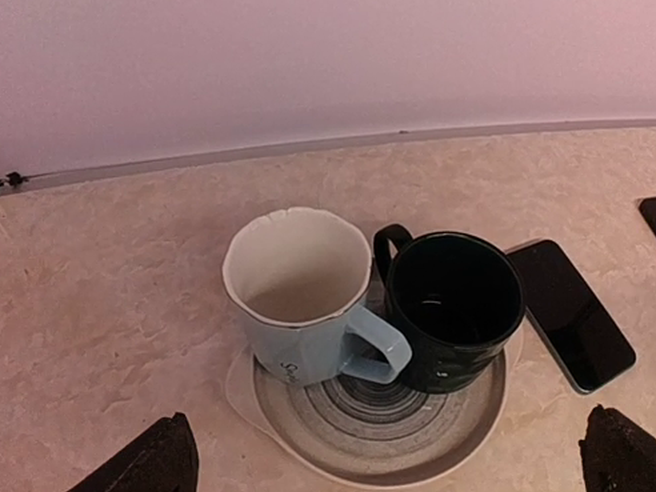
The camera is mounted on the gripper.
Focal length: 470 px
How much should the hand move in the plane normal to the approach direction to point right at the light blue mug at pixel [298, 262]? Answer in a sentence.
Aligning the claw with the light blue mug at pixel [298, 262] in gripper coordinates takes 53 mm to the left and 72 mm down.
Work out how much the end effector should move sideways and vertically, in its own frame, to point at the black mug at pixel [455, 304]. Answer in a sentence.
In the tool frame, pointing the fingers straight at the black mug at pixel [455, 304] calls for a shift of 55 mm to the right and 125 mm down.
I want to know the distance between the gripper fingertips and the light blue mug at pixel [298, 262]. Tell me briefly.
About 211 mm from the light blue mug at pixel [298, 262].
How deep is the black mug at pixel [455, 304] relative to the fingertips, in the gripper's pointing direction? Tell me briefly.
Approx. 216 mm.
